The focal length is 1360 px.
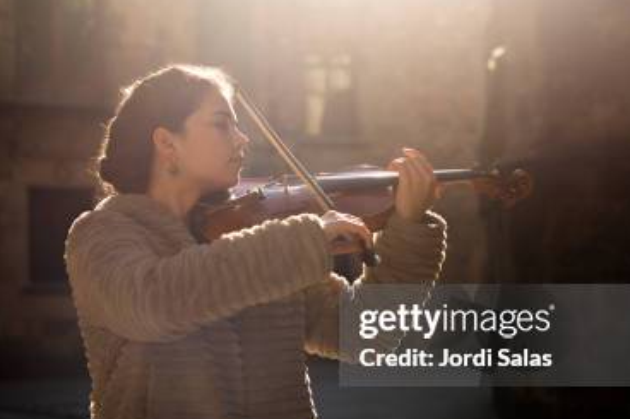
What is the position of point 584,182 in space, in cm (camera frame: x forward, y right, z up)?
(895, 175, 18)

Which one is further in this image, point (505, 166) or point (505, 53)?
point (505, 53)

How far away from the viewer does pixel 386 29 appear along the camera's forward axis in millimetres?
19314

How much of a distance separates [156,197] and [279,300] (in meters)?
0.30

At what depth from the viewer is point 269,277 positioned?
2.17 m

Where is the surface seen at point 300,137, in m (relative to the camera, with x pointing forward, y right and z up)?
(18.76, -0.20, 0.99)

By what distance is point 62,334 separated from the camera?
17500 millimetres

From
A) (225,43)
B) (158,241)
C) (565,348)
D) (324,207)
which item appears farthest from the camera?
(225,43)

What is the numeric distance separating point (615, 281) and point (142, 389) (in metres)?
6.74

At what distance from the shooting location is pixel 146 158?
97.4 inches

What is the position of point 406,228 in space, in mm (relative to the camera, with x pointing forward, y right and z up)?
(2675, 179, -37)

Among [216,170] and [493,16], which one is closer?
[216,170]

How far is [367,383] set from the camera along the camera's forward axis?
15444 mm

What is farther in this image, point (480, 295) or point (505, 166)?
point (480, 295)

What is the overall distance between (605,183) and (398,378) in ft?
25.1

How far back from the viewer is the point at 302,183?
10.4ft

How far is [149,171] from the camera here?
97.7 inches

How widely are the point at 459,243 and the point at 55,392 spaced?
6657 millimetres

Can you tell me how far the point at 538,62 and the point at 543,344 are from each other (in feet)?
6.28

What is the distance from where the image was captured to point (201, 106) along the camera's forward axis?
2.43 metres

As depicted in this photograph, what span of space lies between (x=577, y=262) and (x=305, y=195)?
5.99 meters

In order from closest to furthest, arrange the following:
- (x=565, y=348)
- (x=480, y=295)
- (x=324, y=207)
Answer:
(x=324, y=207) → (x=565, y=348) → (x=480, y=295)

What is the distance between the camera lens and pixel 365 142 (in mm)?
19100
